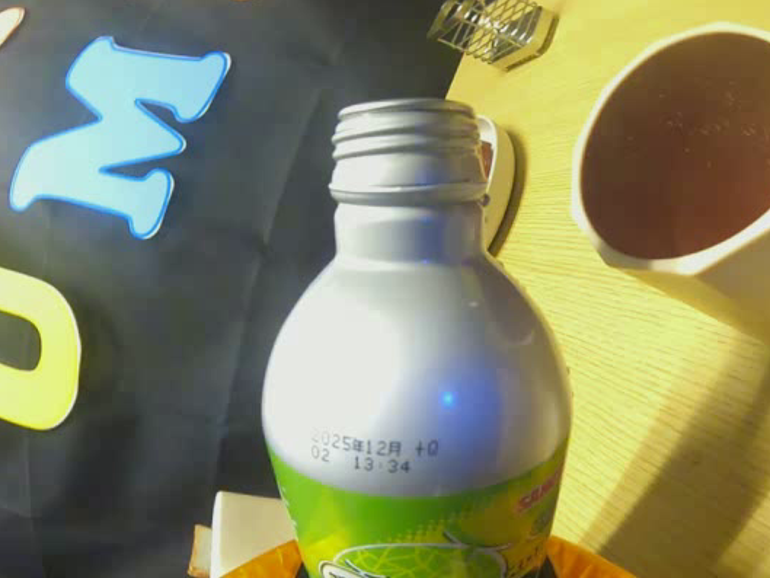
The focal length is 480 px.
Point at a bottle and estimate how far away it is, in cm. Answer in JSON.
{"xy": [418, 389], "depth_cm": 7.5}
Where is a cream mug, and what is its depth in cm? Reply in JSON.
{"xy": [735, 185], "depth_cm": 13.4}
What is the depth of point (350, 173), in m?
0.078
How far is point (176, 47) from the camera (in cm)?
51.3
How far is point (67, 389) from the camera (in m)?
0.588
